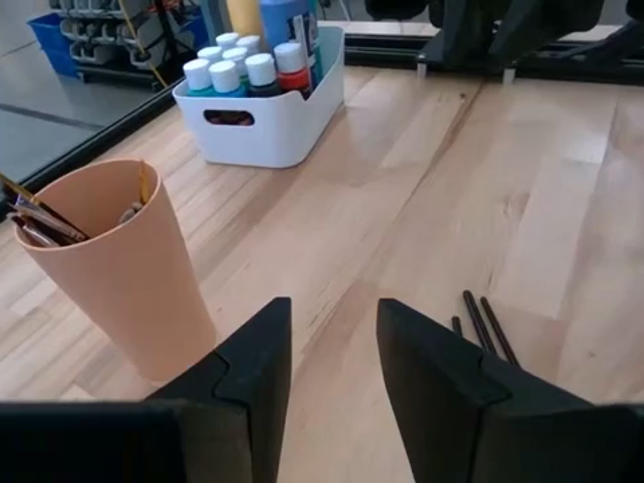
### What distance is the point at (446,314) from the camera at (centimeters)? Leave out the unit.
29.7

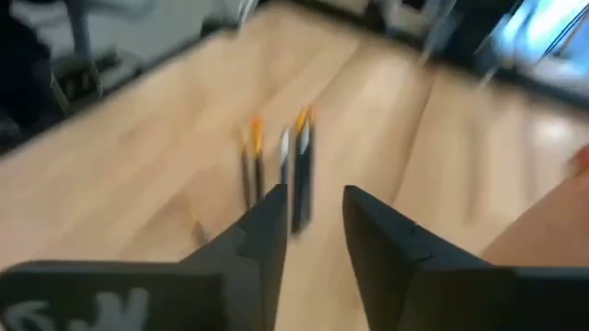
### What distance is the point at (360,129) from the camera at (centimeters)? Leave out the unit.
37.2

